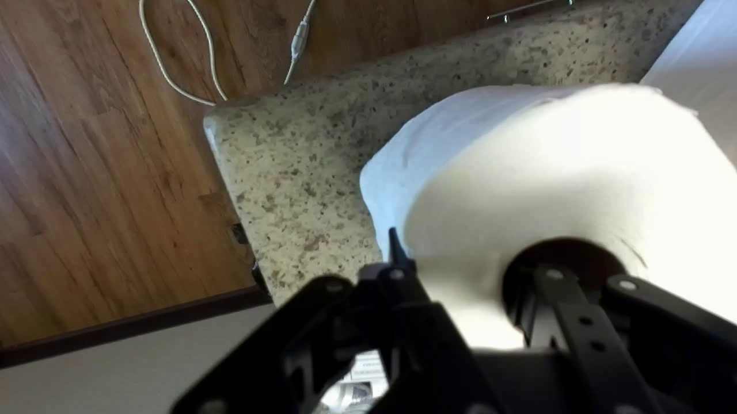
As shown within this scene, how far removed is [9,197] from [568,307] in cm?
153.7

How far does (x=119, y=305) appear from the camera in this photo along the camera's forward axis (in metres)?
1.329

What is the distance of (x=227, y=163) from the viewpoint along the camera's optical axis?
0.844 feet

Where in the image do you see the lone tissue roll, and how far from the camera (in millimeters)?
(540,195), 134 millimeters

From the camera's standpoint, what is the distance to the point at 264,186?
0.262m

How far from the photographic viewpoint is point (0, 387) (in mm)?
1146

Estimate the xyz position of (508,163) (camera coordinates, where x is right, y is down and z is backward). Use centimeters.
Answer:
(4.3, -1.4, -13.2)

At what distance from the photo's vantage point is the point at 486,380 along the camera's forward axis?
0.077 meters

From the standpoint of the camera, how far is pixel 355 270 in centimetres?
28.4

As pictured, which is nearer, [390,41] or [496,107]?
[496,107]

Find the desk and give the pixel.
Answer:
[306,183]

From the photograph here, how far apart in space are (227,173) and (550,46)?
0.661 ft

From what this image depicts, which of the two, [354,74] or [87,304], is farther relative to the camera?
[87,304]

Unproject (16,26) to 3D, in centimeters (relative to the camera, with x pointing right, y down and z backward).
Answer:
(-87.7, -45.0, -104.7)

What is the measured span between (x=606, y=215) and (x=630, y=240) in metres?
0.012

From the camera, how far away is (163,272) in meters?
1.290

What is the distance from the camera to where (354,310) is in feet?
0.384

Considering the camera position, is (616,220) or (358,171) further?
(358,171)

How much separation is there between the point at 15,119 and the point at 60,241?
357 millimetres
